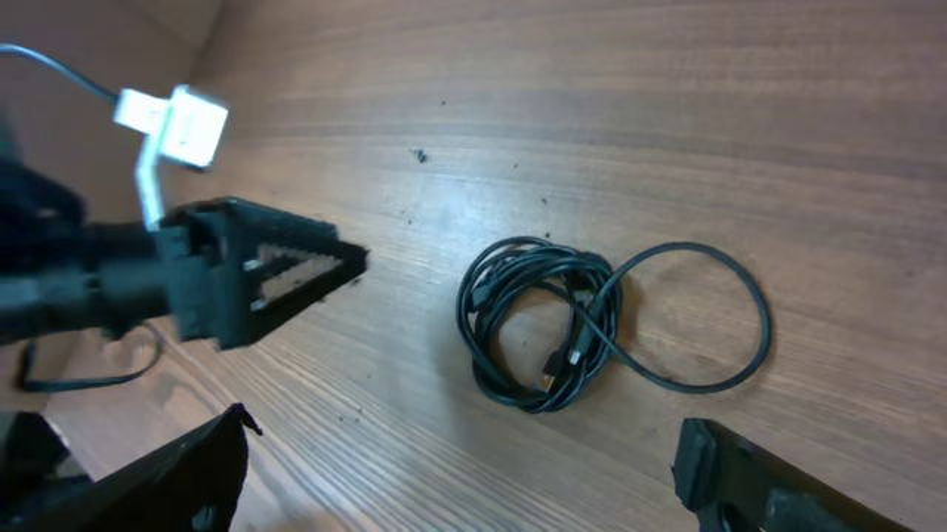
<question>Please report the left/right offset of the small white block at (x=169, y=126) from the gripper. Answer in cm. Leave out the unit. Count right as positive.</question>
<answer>-15.8</answer>
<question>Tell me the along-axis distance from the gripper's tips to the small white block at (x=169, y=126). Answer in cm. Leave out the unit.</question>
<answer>18.4</answer>
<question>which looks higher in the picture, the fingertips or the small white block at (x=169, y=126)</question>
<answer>the small white block at (x=169, y=126)</answer>
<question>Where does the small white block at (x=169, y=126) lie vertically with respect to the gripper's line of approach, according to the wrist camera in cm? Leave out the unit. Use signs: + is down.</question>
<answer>-3.4</answer>
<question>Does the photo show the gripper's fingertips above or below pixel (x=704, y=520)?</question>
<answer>above</answer>
